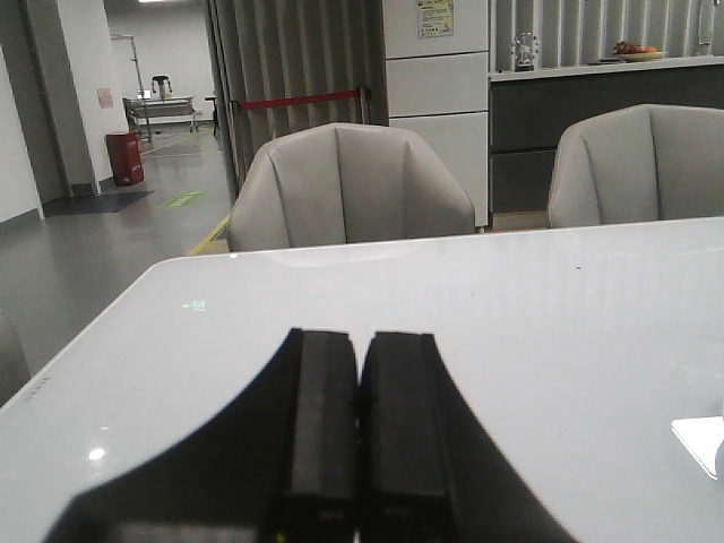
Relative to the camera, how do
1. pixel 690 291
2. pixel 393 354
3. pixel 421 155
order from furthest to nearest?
pixel 421 155, pixel 690 291, pixel 393 354

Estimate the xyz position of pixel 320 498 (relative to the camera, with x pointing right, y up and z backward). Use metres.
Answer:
(-0.006, -0.033, -0.073)

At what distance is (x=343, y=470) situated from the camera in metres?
0.078

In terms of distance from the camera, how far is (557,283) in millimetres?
691

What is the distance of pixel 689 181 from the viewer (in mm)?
1077

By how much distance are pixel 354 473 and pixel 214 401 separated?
447 mm

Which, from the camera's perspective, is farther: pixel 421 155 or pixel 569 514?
pixel 421 155

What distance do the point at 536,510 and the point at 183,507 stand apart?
43 mm

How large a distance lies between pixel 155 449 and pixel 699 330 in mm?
508

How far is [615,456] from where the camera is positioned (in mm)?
385

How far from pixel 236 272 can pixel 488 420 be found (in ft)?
1.600

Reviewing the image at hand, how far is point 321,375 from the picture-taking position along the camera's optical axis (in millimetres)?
99

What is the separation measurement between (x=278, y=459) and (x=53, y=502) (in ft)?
1.306

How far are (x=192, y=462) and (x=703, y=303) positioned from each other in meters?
0.660

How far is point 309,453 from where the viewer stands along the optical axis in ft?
0.264

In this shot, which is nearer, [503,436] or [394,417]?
[394,417]

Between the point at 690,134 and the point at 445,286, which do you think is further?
the point at 690,134

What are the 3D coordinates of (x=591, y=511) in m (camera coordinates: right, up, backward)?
(0.139, -0.161, -0.340)

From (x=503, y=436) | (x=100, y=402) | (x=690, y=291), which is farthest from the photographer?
(x=690, y=291)

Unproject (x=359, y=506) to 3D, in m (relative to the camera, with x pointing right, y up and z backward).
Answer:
(0.000, -0.034, -0.073)

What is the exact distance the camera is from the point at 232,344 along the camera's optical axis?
0.595 metres

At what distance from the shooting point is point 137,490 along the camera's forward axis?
0.214ft

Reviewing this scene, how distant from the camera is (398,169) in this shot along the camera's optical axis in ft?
3.865
